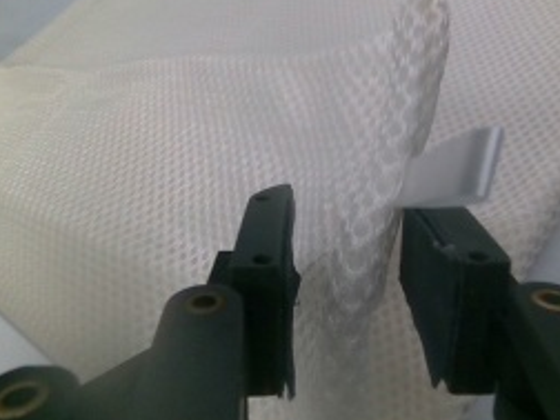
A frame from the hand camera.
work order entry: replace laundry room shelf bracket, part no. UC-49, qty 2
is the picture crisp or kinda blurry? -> a bit soft and blurry
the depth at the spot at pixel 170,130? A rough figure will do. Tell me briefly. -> Maybe 23cm.
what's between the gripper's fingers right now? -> a raised fold of white mesh fabric is between the fingers.
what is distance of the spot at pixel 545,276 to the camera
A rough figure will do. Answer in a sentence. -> That's 14cm.
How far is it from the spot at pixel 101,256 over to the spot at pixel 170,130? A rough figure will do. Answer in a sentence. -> I get 7cm.
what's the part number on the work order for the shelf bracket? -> the part number is UC-49.
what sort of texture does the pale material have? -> a mesh of small holes
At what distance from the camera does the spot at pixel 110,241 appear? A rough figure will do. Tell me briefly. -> 20cm.
